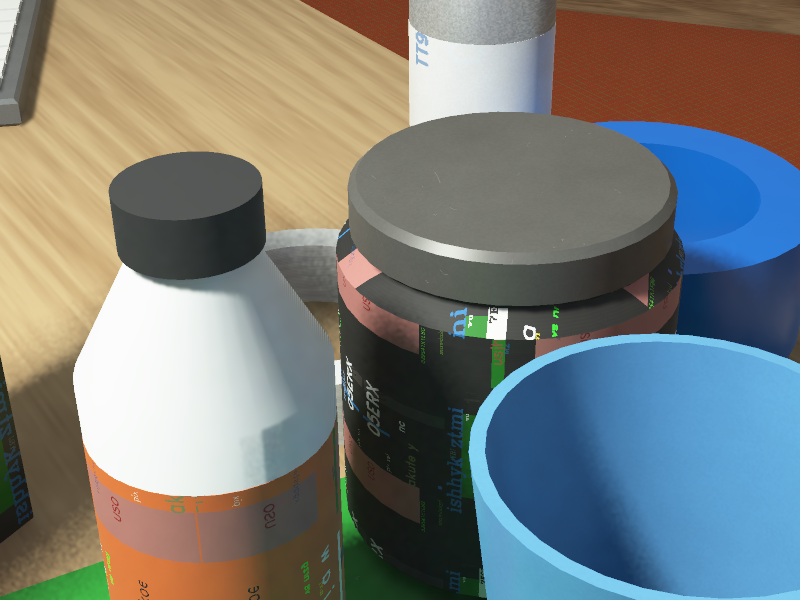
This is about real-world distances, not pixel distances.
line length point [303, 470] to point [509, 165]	105 mm
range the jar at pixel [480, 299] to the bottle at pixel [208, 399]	75 mm
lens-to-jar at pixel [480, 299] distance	303 mm
